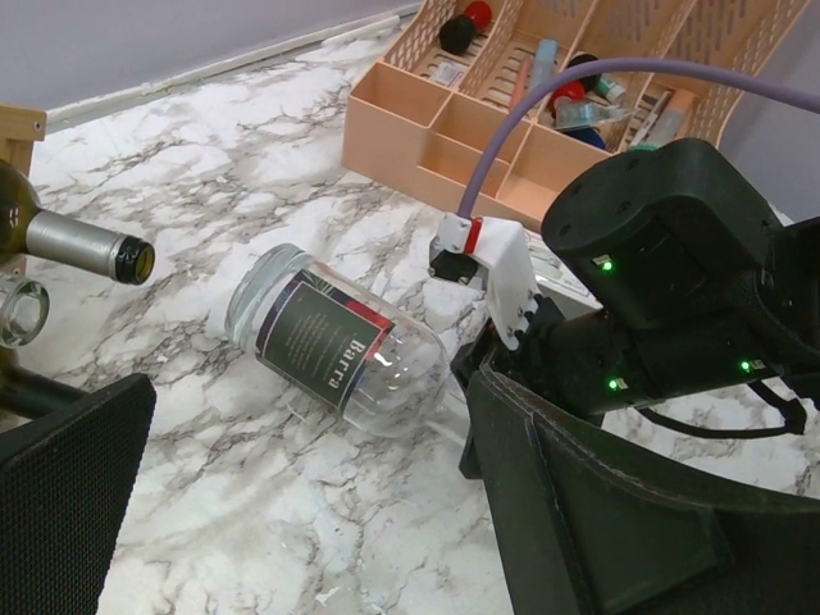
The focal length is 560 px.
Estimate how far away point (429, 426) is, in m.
0.446
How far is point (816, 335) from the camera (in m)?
0.218
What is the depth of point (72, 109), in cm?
60.3
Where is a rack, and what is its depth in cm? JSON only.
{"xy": [393, 124], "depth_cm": 51.2}
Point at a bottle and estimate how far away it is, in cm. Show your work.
Position in the image: (333, 338)
Opposite edges: (244, 279), (433, 405)
Size in the image = √((433 − 244)² + (405 − 279)²) = 227 px
Actual size ≈ 16.3 cm
Depth = focal length × actual size ÷ size in the image = 560 × 16.3 ÷ 227 = 40.2 cm
